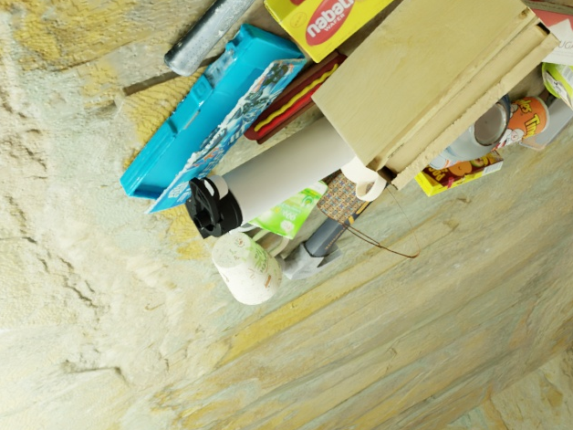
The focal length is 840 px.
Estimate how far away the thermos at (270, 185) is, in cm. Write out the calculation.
Edges: (189, 216), (344, 140)
Real span across the view ≈ 21.0 cm
Apparent span = √((344 − 189)² + (216 − 140)²) = 173 px
Depth = focal length × real span / apparent span = 840 × 21.0 / 173 = 102.0 cm
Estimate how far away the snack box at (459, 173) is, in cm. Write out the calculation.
Edges: (419, 186), (501, 155)
Real span across the view ≈ 14.0 cm
Apparent span = √((501 − 419)² + (186 − 155)²) = 88 px
Depth = focal length × real span / apparent span = 840 × 14.0 / 88 = 133.6 cm
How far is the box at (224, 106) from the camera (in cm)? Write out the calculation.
Edges: (293, 42), (149, 213)
Real span across the view ≈ 25.0 cm
Apparent span = √((293 − 149)² + (213 − 42)²) = 224 px
Depth = focal length × real span / apparent span = 840 × 25.0 / 224 = 93.8 cm
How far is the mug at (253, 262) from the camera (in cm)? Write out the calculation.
Edges: (241, 229), (241, 303)
Real span across the view ≈ 10.7 cm
Apparent span = 303 − 229 = 74 px
Depth = focal length × real span / apparent span = 840 × 10.7 / 74 = 121.5 cm
